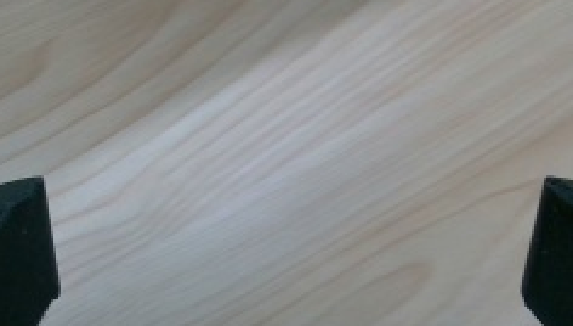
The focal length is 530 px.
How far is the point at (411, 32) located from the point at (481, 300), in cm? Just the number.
10.0
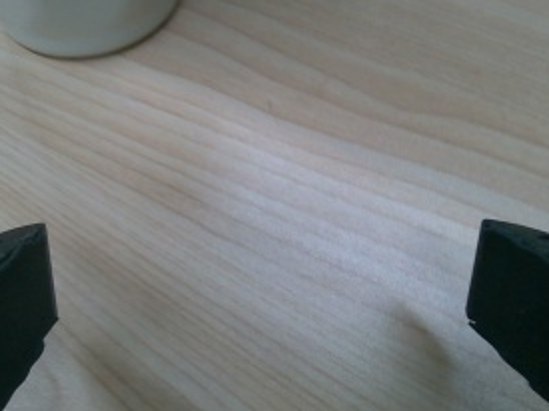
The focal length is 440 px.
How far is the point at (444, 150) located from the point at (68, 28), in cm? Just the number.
12.3
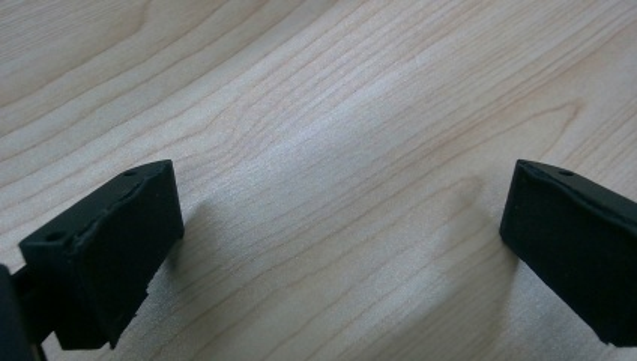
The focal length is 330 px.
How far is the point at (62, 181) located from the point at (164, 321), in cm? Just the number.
5.6
